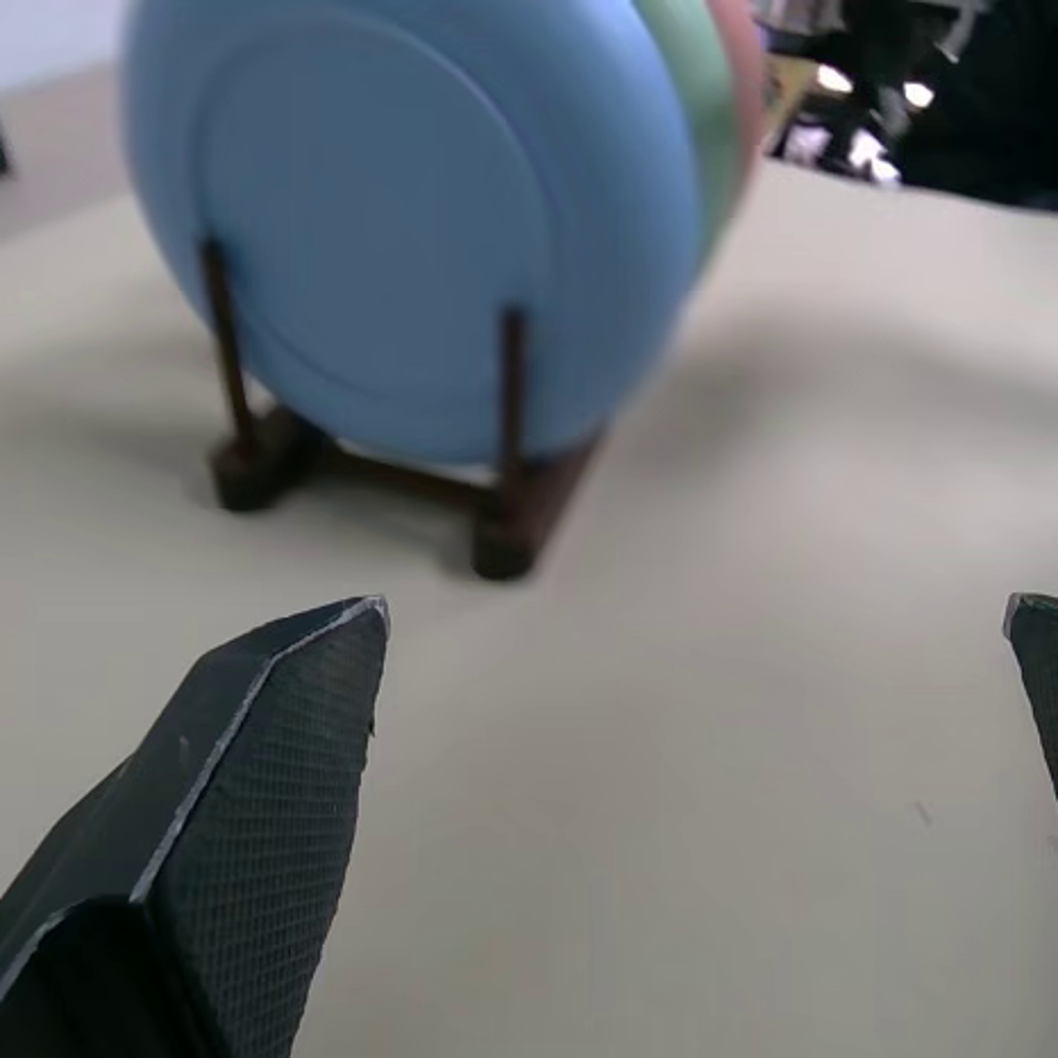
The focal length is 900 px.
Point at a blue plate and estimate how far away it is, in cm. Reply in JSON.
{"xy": [405, 169], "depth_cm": 24.7}
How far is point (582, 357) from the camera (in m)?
0.273
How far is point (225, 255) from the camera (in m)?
0.282
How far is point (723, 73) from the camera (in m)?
0.295
